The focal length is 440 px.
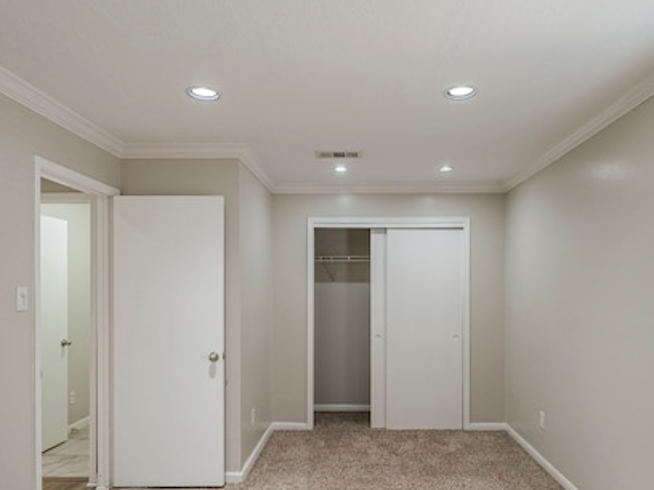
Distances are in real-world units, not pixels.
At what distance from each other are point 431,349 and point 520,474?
59.0 inches

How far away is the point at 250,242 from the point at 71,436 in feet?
9.44

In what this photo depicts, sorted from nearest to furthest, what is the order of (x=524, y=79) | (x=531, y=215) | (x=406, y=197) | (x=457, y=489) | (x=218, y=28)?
(x=218, y=28)
(x=524, y=79)
(x=457, y=489)
(x=531, y=215)
(x=406, y=197)

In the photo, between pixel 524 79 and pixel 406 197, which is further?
pixel 406 197

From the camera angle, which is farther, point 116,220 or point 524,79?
point 116,220

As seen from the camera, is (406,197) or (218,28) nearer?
(218,28)

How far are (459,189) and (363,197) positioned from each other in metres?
0.98

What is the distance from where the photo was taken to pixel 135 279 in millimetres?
3248

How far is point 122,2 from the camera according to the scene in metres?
1.72

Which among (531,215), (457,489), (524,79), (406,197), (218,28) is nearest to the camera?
(218,28)

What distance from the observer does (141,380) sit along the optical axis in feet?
10.5

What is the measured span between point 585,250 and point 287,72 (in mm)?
2147

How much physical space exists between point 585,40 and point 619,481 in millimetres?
2273

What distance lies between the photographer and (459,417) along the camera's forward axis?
4.40 m

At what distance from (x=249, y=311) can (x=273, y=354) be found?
1.09m

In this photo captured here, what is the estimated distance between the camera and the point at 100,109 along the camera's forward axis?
9.09 feet

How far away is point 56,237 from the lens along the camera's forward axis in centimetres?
450

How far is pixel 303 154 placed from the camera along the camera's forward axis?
359cm

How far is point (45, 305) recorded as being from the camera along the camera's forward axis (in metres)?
4.23

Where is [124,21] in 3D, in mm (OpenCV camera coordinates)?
(-778, -855, 1849)

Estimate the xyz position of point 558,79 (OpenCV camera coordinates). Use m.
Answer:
(1.15, -0.82, 2.21)

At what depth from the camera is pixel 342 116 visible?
278 centimetres

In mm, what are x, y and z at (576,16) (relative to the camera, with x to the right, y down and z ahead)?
(947, -858, 1707)
